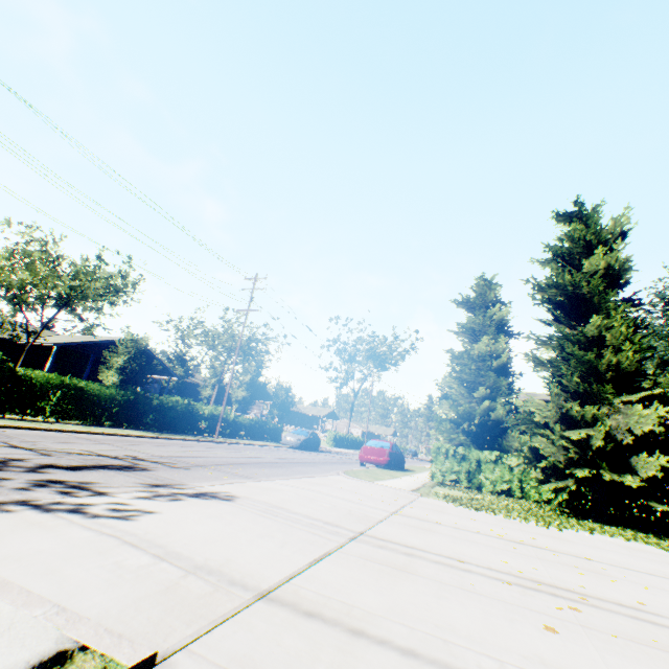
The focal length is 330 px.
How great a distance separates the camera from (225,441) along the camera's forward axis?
2025 centimetres

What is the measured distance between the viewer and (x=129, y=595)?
2393 millimetres

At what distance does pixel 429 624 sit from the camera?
272 cm

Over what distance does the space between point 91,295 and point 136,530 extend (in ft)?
65.8

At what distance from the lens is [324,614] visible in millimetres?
2621

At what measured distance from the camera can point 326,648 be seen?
2.20 meters

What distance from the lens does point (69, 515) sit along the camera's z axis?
3.71 m

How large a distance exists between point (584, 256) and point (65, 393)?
2325 cm

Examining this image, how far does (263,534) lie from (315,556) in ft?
2.51

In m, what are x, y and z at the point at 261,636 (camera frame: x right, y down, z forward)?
(-0.48, 2.00, 2.22)

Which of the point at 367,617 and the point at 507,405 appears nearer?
the point at 367,617

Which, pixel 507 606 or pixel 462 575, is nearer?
pixel 507 606

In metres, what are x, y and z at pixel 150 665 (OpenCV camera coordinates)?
(-0.98, 1.76, 1.78)

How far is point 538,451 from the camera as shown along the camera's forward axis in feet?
38.5

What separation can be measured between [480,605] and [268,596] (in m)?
2.07

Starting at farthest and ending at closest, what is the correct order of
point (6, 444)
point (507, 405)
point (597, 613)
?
point (507, 405), point (6, 444), point (597, 613)

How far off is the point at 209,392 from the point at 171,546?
38.7 metres

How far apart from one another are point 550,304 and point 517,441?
7.13 meters

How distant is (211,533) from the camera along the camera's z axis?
12.7 feet

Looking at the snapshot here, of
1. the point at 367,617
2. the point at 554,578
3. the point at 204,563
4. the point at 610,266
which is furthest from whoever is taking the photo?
the point at 610,266

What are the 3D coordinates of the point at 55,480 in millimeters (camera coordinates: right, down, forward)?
(-4323, 2263, 5191)

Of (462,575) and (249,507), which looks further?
(249,507)

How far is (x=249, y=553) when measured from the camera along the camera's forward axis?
11.6ft
